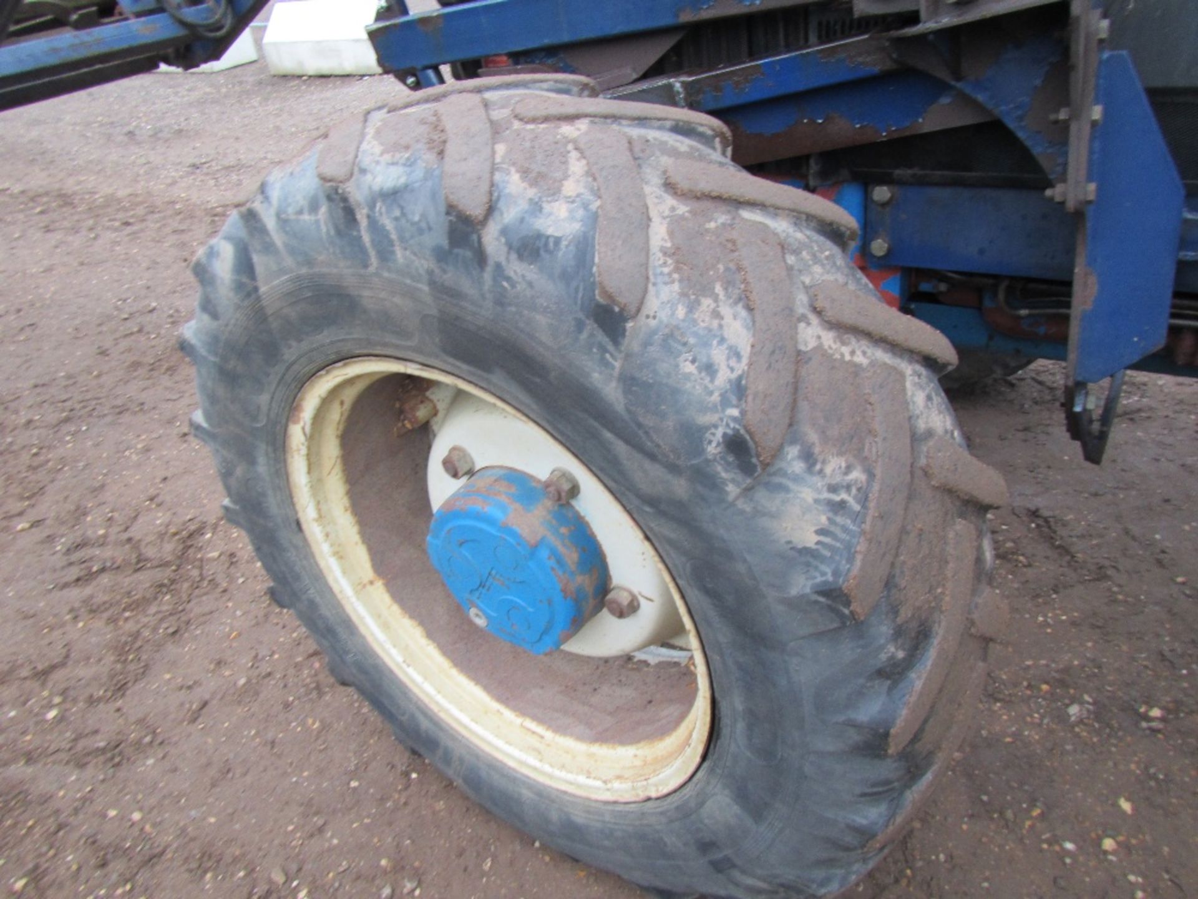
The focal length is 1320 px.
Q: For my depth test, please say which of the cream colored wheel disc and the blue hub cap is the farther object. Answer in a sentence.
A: Out of the cream colored wheel disc and the blue hub cap, the one further from the camera is the cream colored wheel disc.
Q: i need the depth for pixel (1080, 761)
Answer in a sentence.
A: The depth at pixel (1080, 761) is 5.8 feet.
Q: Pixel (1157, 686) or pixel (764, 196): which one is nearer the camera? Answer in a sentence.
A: Out of pixel (1157, 686) and pixel (764, 196), closest to the camera is pixel (764, 196).
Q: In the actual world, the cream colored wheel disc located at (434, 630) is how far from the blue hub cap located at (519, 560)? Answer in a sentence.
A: The distance from the cream colored wheel disc located at (434, 630) to the blue hub cap located at (519, 560) is 1.0 feet.
